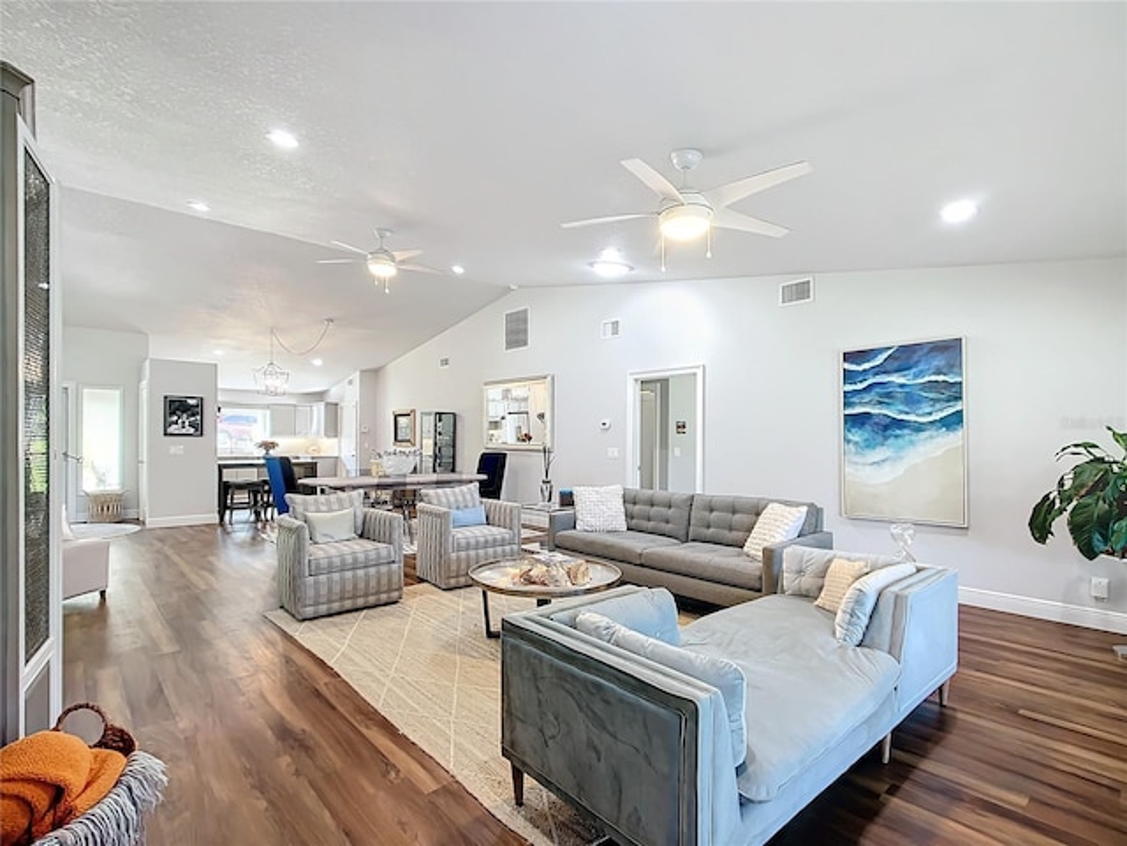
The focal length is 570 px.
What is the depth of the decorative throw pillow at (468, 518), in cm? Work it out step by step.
Edge pixels: (451, 518), (486, 515)
Real size ≈ 33.5 cm
Size in the image = √((486 - 451)² + (518 - 515)²) = 35 px
Depth = focal length × real size / size in the image = 570 × 33.5 / 35 = 545.6 cm
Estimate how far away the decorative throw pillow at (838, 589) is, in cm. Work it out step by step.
Edge pixels: (858, 560), (821, 609)
Real size ≈ 32.9 cm
Size in the image = √((858 - 821)² + (609 - 560)²) = 61 px
Depth = focal length × real size / size in the image = 570 × 32.9 / 61 = 307.4 cm
